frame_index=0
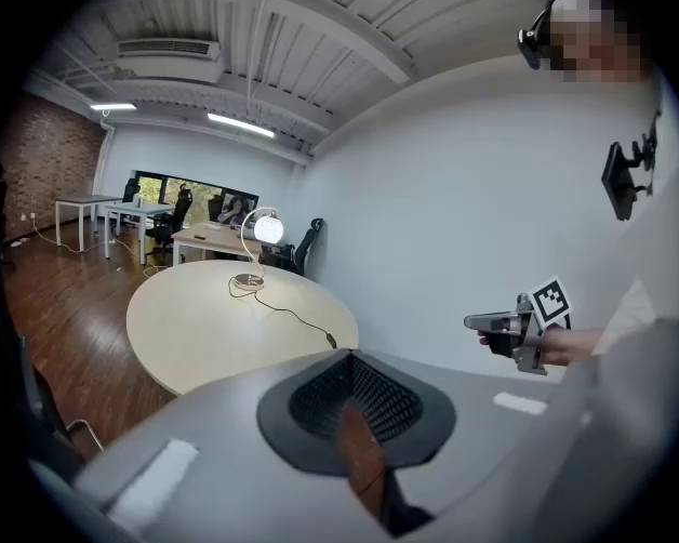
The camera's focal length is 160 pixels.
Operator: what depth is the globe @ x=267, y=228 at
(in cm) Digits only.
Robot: 68.1
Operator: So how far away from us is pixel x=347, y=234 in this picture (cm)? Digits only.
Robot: 157.5
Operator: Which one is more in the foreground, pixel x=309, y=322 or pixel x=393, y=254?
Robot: pixel x=309, y=322
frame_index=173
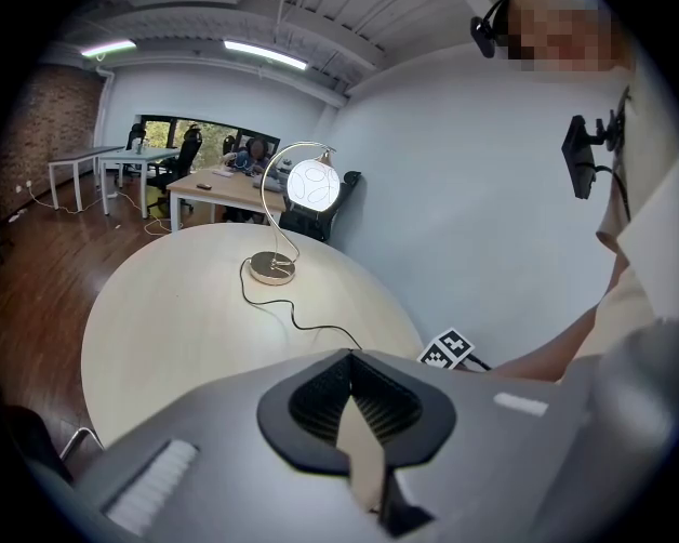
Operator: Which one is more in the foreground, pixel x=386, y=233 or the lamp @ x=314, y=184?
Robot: lamp @ x=314, y=184
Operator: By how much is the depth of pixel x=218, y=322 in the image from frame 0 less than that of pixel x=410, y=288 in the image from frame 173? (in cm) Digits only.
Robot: 52.0
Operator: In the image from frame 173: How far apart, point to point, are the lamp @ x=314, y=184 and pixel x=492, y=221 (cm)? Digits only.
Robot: 83.5
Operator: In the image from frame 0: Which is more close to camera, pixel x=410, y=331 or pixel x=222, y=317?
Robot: pixel x=222, y=317
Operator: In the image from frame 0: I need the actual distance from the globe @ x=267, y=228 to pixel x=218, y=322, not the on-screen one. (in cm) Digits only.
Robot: 42.8
